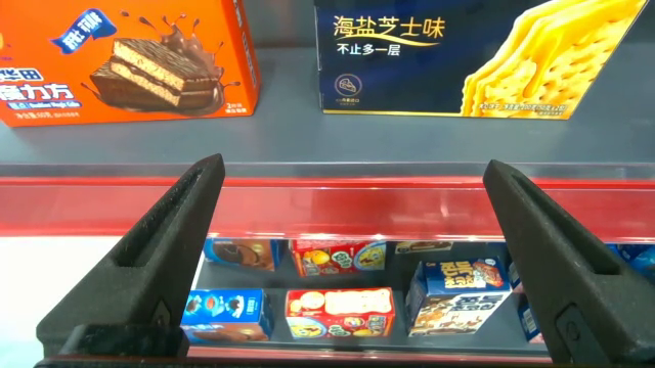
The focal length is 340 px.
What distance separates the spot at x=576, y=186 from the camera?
19.1 centimetres
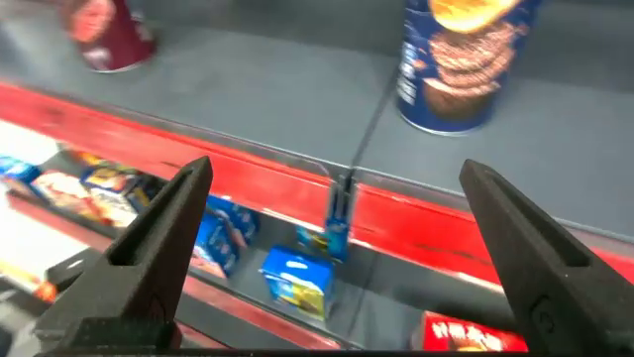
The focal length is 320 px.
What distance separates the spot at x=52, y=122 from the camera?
30.3 centimetres
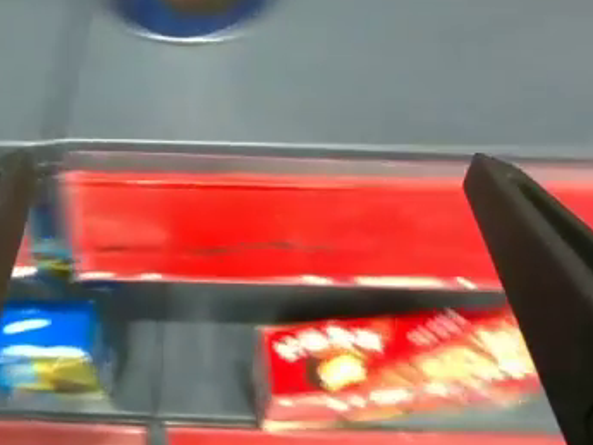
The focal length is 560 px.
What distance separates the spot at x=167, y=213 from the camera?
18.2 centimetres
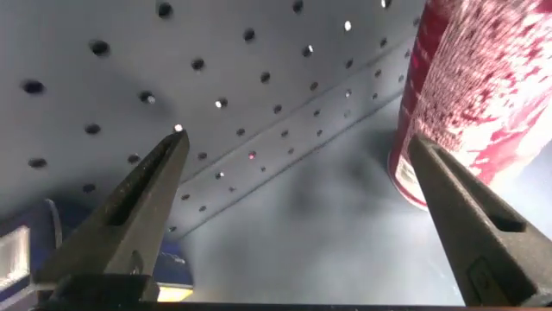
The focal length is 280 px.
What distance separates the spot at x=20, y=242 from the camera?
10.8 centimetres
